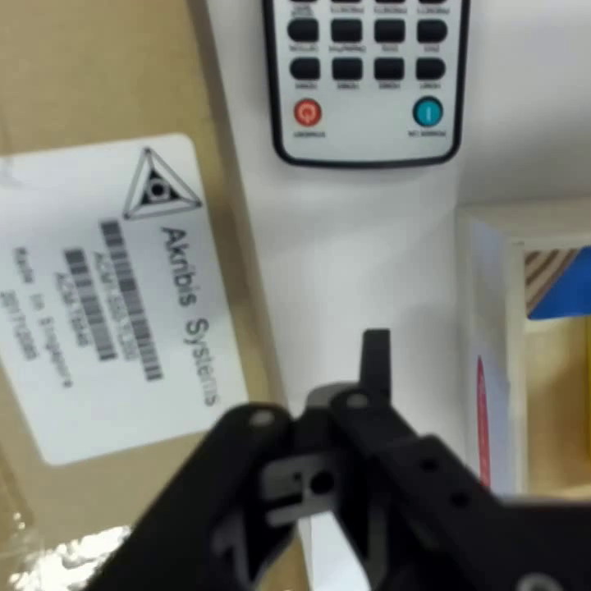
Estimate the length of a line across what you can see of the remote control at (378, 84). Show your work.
Actual size ≈ 5.2 cm
Edges: (270, 84), (462, 84)
Size in pixels = 462 − 270 = 192 px
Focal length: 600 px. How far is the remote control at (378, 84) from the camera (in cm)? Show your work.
Depth = focal length × actual size ÷ size in pixels = 600 × 5.2 ÷ 192 = 16.2 cm
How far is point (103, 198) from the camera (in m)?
0.128
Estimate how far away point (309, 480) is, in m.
0.115
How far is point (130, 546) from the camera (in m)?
0.084
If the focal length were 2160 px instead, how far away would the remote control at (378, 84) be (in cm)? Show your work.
Depth = focal length × actual size ÷ size in pixels = 2160 × 5.2 ÷ 192 = 58.5 cm
